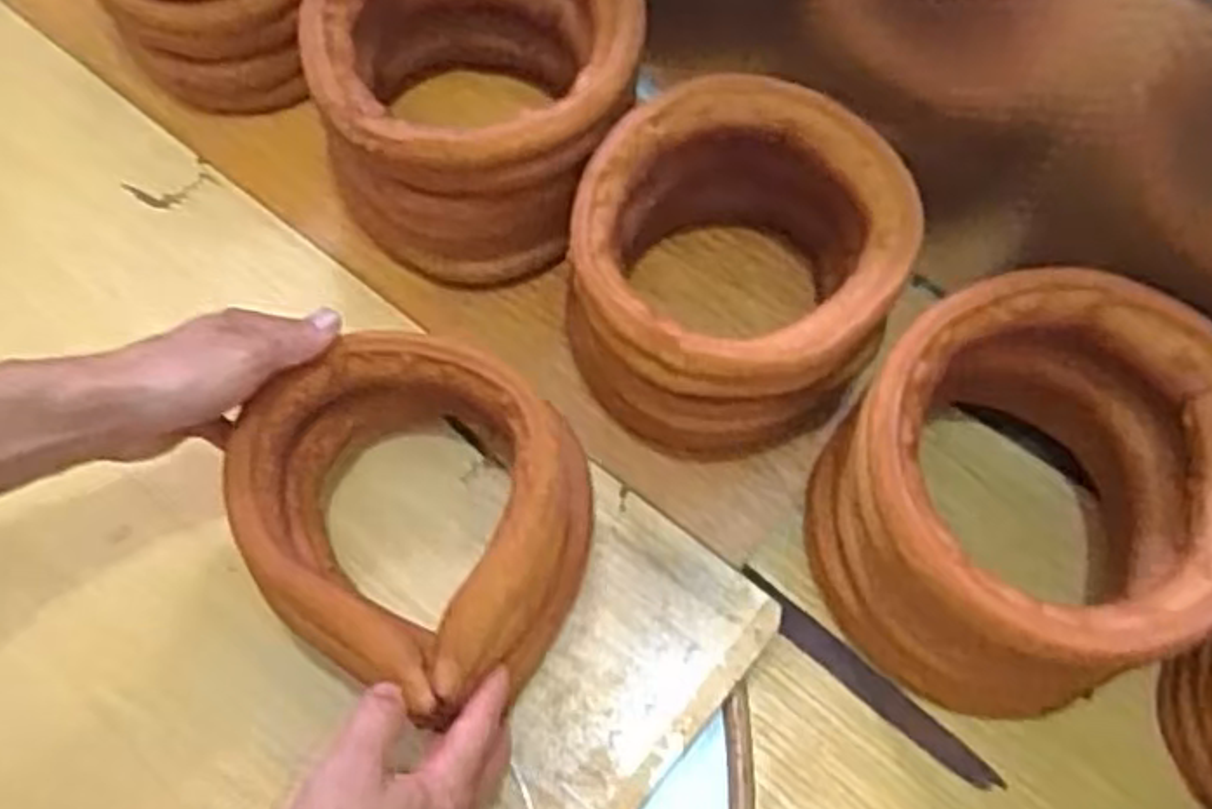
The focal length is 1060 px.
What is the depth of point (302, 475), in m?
0.57
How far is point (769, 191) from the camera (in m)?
0.58
